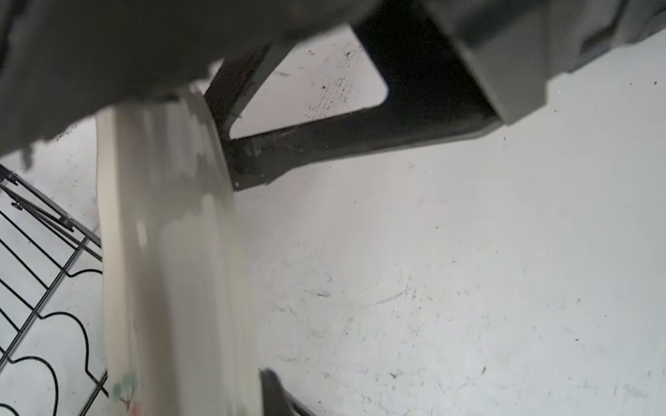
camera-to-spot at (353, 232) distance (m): 0.321
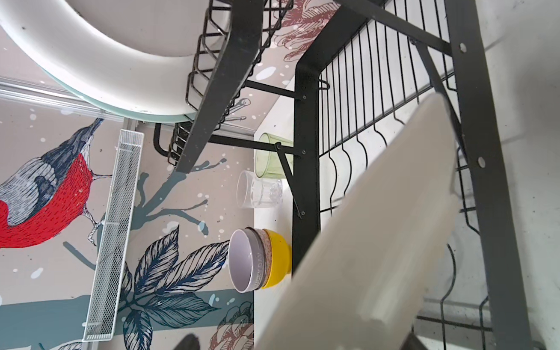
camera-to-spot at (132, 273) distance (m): 0.749
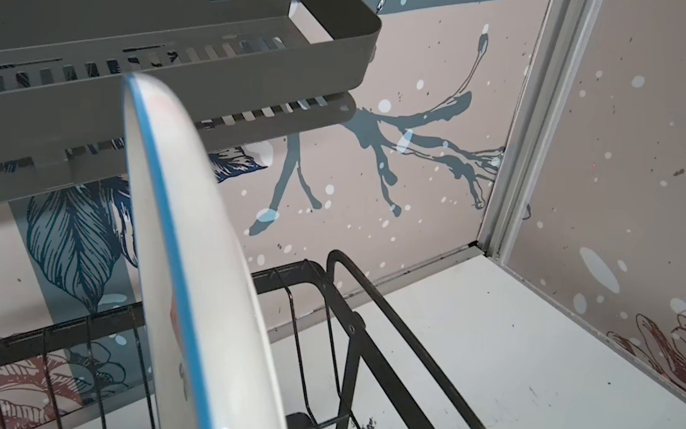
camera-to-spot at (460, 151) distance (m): 0.648
